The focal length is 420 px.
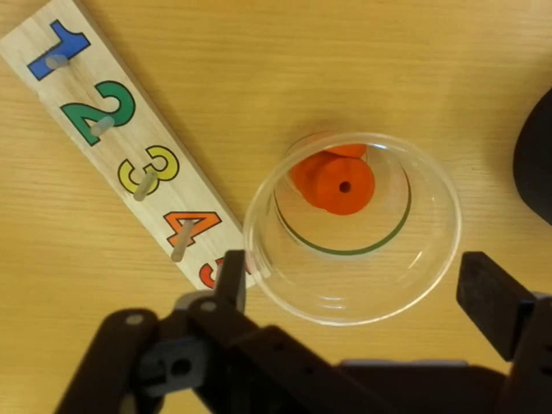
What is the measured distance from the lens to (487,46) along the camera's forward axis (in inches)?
9.93

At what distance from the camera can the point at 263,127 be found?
271mm

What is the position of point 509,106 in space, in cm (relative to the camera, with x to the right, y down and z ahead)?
(14.8, -6.4, 26.9)

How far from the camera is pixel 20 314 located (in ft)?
1.086

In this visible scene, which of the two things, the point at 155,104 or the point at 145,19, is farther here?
the point at 155,104

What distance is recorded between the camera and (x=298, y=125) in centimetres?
27.1

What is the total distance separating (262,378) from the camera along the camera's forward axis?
85 millimetres

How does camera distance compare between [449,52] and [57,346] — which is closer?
[449,52]

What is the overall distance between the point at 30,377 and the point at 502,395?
15.57 inches

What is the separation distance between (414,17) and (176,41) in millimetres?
138

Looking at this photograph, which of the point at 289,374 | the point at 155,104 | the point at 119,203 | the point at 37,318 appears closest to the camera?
the point at 289,374

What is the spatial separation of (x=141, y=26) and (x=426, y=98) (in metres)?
0.177

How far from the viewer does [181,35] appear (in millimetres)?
245

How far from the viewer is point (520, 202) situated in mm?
300

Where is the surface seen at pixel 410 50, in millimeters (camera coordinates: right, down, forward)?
(80, -93, 252)

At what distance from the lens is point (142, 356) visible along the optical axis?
0.099 meters

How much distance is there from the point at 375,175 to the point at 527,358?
20.7 centimetres
